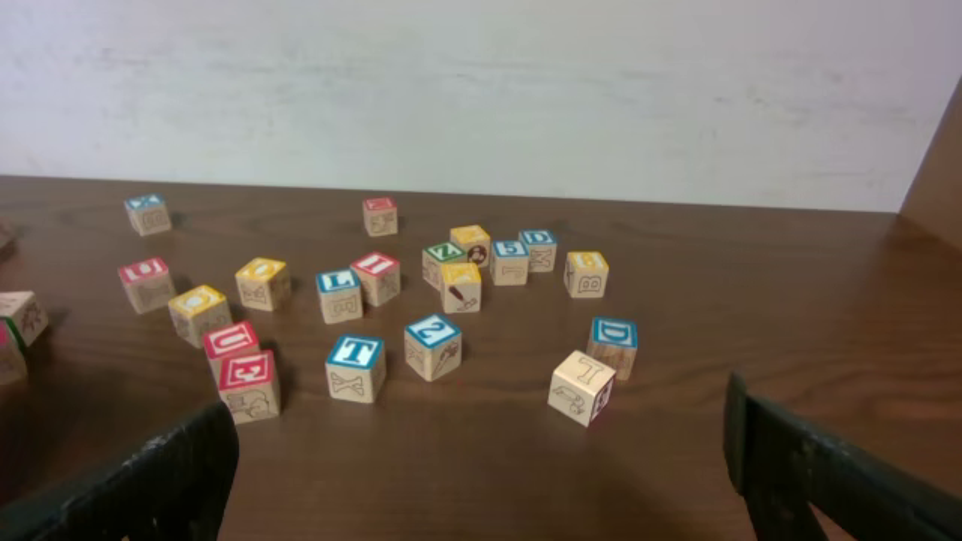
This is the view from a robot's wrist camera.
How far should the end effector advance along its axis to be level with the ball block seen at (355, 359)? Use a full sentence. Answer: The forward offset of the ball block seen at (355, 359) from the gripper's fingertips along the gripper's axis is 18.4 centimeters.
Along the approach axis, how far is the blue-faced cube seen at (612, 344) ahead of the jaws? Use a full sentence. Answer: The blue-faced cube seen at (612, 344) lies ahead of the gripper tips, along the gripper axis, by 21.2 centimeters.
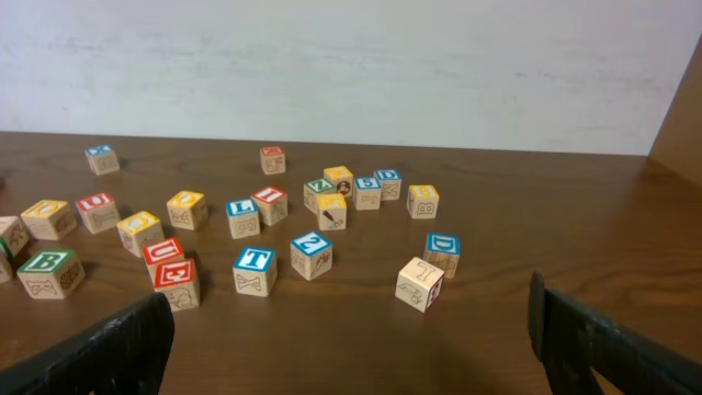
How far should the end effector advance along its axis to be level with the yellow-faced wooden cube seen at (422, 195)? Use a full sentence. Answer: The forward offset of the yellow-faced wooden cube seen at (422, 195) from the gripper's fingertips along the gripper's axis is 31.6 centimeters.
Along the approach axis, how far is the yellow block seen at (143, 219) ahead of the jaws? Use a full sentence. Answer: The yellow block seen at (143, 219) lies ahead of the gripper tips, along the gripper axis, by 24.0 centimeters.
